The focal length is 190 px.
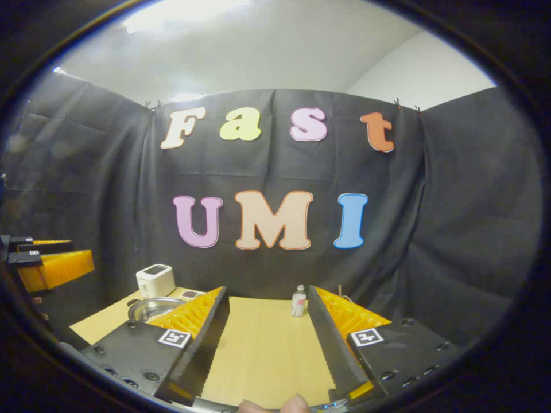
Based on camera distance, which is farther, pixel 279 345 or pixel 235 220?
pixel 235 220

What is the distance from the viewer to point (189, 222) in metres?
0.882

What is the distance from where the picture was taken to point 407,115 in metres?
0.779

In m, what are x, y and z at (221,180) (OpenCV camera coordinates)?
(-0.270, -0.149, 0.885)

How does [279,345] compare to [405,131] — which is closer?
[279,345]

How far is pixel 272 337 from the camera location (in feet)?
1.773

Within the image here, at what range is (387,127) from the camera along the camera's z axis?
31.82 inches

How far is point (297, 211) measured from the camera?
858mm

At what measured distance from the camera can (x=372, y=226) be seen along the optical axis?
0.854m

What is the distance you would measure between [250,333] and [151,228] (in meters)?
0.841

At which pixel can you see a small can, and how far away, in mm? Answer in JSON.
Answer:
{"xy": [298, 300], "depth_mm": 705}

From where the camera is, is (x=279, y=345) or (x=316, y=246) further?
(x=316, y=246)

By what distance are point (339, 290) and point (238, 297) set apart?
55.0cm

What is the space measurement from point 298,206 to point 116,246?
102.1cm

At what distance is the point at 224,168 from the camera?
886 millimetres

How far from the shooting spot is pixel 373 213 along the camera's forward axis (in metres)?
0.851

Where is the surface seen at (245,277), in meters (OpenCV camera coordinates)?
(-0.152, 0.418, 0.884)

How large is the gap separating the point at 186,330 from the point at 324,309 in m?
0.087
